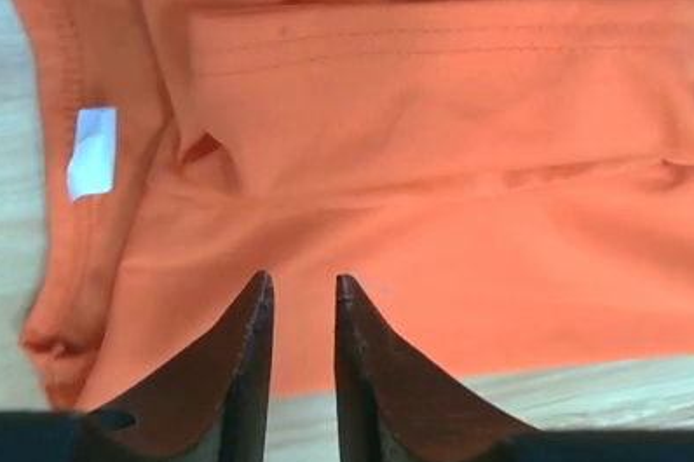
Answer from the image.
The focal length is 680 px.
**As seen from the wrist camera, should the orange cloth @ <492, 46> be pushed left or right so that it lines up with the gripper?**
Left.

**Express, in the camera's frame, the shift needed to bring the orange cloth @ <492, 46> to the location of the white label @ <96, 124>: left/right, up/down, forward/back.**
Left 109 millimeters / down 20 millimeters / forward 8 millimeters.

